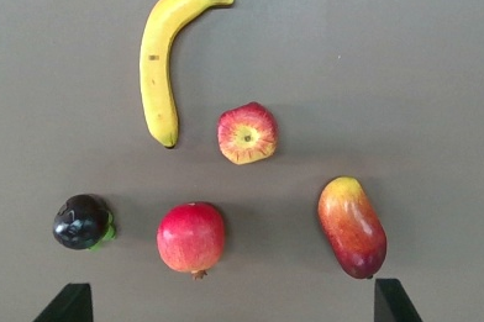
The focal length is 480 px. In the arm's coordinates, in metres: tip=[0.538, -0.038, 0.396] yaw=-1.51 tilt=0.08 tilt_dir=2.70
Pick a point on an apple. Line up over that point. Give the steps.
Apple: pixel (247, 133)
Going straight down, the gripper lands at: (270, 115)
Error right in the picture ≈ -0.024 m
Error up in the picture ≈ -0.017 m
Picture right, in the arm's axes = (cos(yaw), sin(yaw)) = (cos(-1.51), sin(-1.51)) = (0.061, -0.998)
Picture up, in the arm's axes = (-sin(yaw), cos(yaw)) = (0.998, 0.061)
Move = error right × picture right + error up × picture up = -0.024 × (0.061, -0.998) + (-0.017) × (0.998, 0.061) = (-0.018, 0.023) m
New position = tip + move = (0.538, -0.038) + (-0.018, 0.023) = (0.520, -0.015) m
Distance to move = √((-0.018)² + 0.023²) = 0.029 m
Lined up to begin with (within 0.02 m)? 0.029 ≥ 0.02, so no
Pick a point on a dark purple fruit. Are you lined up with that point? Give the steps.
Dark purple fruit: pixel (84, 222)
Going straight down, the gripper lands at: (270, 115)
Error right in the picture ≈ -0.213 m
Error up in the picture ≈ -0.118 m
Picture right, in the arm's axes = (cos(yaw), sin(yaw)) = (cos(-1.51), sin(-1.51)) = (0.061, -0.998)
Picture up, in the arm's axes = (-sin(yaw), cos(yaw)) = (0.998, 0.061)
Move = error right × picture right + error up × picture up = -0.213 × (0.061, -0.998) + (-0.118) × (0.998, 0.061) = (-0.131, 0.205) m
New position = tip + move = (0.538, -0.038) + (-0.131, 0.205) = (0.407, 0.167) m
Distance to move = √((-0.131)² + 0.205²) = 0.243 m
Lined up (within 0.02 m)? 0.243 ≥ 0.02, so no
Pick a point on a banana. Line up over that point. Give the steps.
Banana: pixel (161, 57)
Going straight down, the gripper lands at: (270, 115)
Error right in the picture ≈ -0.119 m
Error up in the picture ≈ 0.065 m
Picture right, in the arm's axes = (cos(yaw), sin(yaw)) = (cos(-1.51), sin(-1.51)) = (0.061, -0.998)
Picture up, in the arm's axes = (-sin(yaw), cos(yaw)) = (0.998, 0.061)
Move = error right × picture right + error up × picture up = -0.119 × (0.061, -0.998) + 0.065 × (0.998, 0.061) = (0.058, 0.123) m
New position = tip + move = (0.538, -0.038) + (0.058, 0.123) = (0.596, 0.085) m
Distance to move = √(0.058² + 0.123²) = 0.136 m
Lined up to begin with (within 0.02 m)? 0.136 ≥ 0.02, so no
